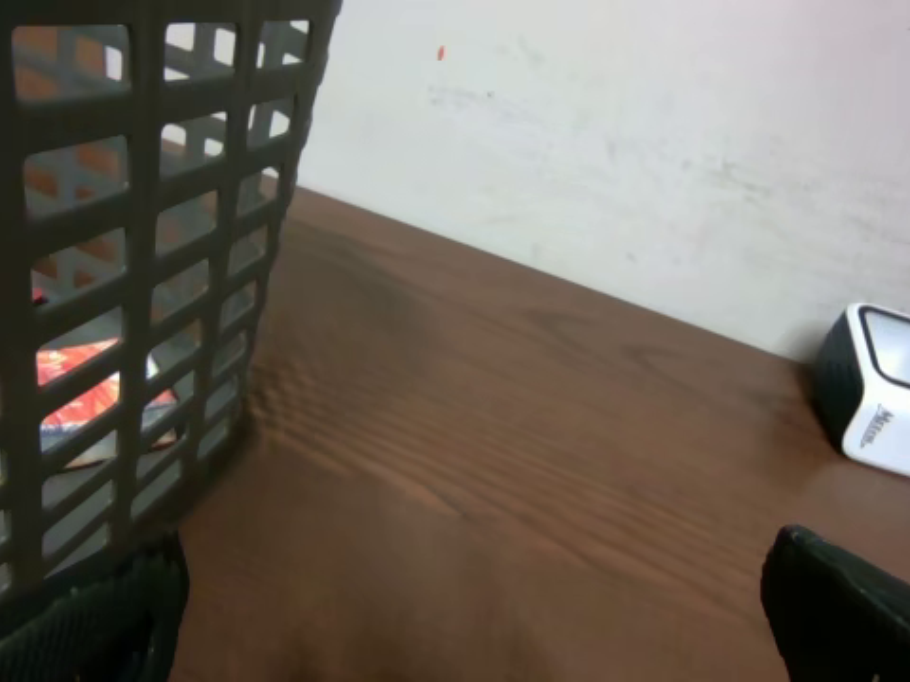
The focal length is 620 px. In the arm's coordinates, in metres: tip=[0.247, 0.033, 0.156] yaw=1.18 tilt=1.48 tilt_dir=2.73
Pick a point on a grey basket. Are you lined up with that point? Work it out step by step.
Grey basket: pixel (84, 125)
Going straight down, the gripper lands: below the picture
Gap right in the picture ~ -0.091 m
Gap up in the picture ~ 0.069 m
Picture right, in the arm's axes = (cos(yaw), sin(yaw)) = (cos(1.18), sin(1.18)) = (0.381, 0.925)
Picture up, in the arm's axes = (-sin(yaw), cos(yaw)) = (-0.925, 0.381)
Move = gap right * picture right + gap up * picture up = -0.091 * (0.381, 0.925) + 0.069 * (-0.925, 0.381) = (-0.098, -0.058) m
Target = tip + move = (0.247, 0.033) + (-0.098, -0.058) = (0.149, -0.025) m
Distance to move = sqrt((-0.098)**2 + (-0.058)**2) = 0.114 m
Lined up (within 0.02 m)? 0.114 >= 0.02, so no
